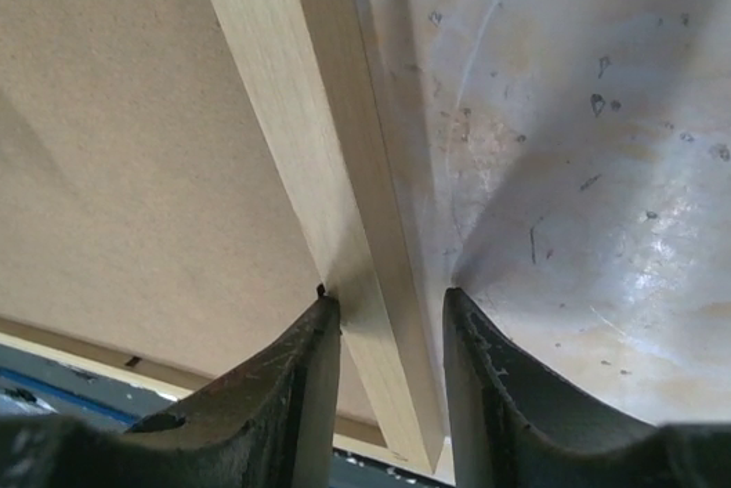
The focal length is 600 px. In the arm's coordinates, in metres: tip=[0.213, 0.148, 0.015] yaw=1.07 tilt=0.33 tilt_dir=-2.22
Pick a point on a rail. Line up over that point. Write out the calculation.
Rail: at (293, 87)
Going straight down, the gripper lands at: (392, 297)
Error right in the picture ≈ -0.013 m
Error up in the picture ≈ 0.066 m
Picture right, in the arm's axes = (cos(yaw), sin(yaw)) = (cos(1.07), sin(1.07)) = (0.480, 0.877)
Picture up, in the arm's axes = (-sin(yaw), cos(yaw)) = (-0.877, 0.480)
Move = error right × picture right + error up × picture up = -0.013 × (0.480, 0.877) + 0.066 × (-0.877, 0.480) = (-0.064, 0.020) m
Target = tip + move = (0.213, 0.148) + (-0.064, 0.020) = (0.149, 0.168) m
Length of the move = √((-0.064)² + 0.020²) = 0.067 m
Lined up already (within 0.02 m)? 0.067 ≥ 0.02, so no
